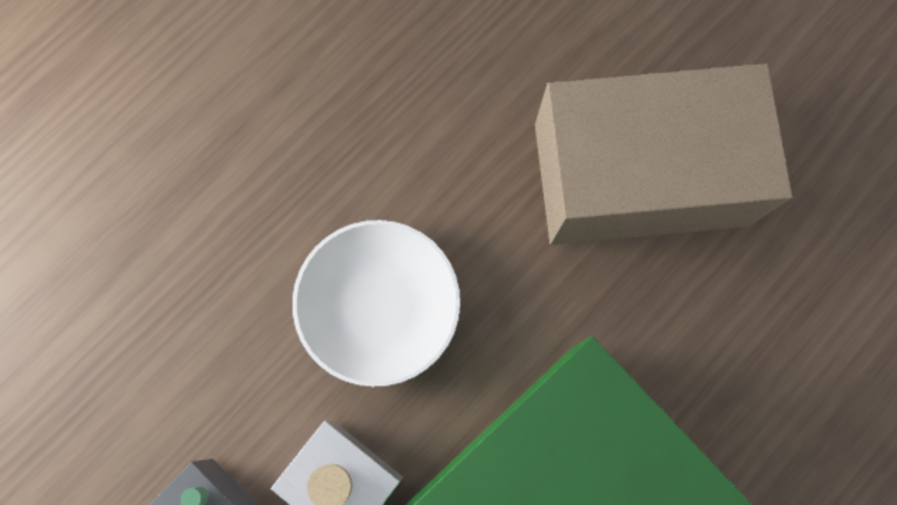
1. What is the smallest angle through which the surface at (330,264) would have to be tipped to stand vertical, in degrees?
50°
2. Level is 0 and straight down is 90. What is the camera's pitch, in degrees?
78°
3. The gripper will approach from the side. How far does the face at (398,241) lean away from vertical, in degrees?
46°
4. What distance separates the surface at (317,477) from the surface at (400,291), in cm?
17.4 centimetres
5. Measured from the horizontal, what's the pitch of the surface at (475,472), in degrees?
0°
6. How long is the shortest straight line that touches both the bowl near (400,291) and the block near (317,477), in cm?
3.4 centimetres
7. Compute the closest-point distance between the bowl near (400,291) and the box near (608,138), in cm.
8.8 centimetres
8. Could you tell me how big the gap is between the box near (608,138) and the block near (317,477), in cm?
23.0 centimetres
